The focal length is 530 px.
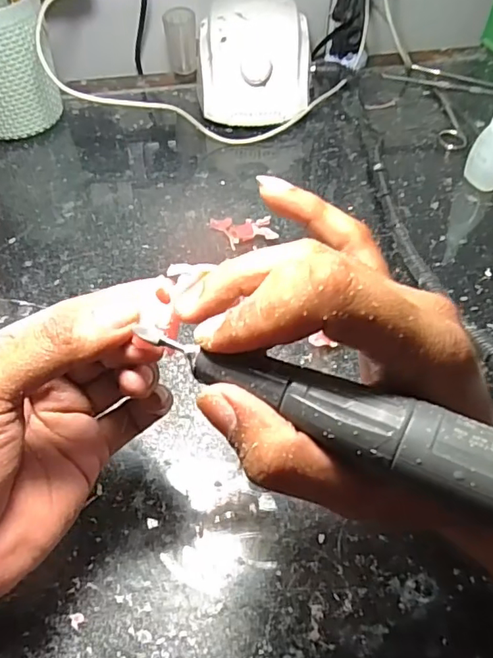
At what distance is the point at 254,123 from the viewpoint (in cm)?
49.4

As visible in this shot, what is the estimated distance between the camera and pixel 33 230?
0.412 m

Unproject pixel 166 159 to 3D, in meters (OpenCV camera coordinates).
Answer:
(-0.072, -0.152, 0.478)

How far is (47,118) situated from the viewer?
49.3 centimetres

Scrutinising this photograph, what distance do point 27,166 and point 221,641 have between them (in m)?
0.411

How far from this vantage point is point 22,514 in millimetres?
199

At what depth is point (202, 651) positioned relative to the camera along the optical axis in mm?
229

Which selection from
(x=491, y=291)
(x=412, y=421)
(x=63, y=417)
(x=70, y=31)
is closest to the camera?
(x=412, y=421)

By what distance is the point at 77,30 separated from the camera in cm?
55.0

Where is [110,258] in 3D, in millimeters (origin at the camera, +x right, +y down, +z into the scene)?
(-102, -53, 394)

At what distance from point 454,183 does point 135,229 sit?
10.65 inches

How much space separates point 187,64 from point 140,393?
17.13 inches

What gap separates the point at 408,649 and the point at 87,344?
0.193m

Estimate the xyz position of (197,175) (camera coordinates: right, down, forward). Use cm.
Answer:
(-4.3, -13.3, 46.3)

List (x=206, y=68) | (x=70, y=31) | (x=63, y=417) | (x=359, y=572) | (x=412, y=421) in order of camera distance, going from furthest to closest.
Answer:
(x=70, y=31), (x=206, y=68), (x=359, y=572), (x=63, y=417), (x=412, y=421)

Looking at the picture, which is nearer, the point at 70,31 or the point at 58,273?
the point at 58,273

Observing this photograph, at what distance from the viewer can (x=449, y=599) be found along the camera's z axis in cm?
24.7

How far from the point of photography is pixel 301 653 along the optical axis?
230 mm

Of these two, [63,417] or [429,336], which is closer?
[429,336]

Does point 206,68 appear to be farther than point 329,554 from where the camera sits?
Yes

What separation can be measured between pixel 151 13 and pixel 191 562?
530mm

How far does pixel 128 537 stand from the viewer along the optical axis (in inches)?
10.30

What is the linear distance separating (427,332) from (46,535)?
16.3 centimetres
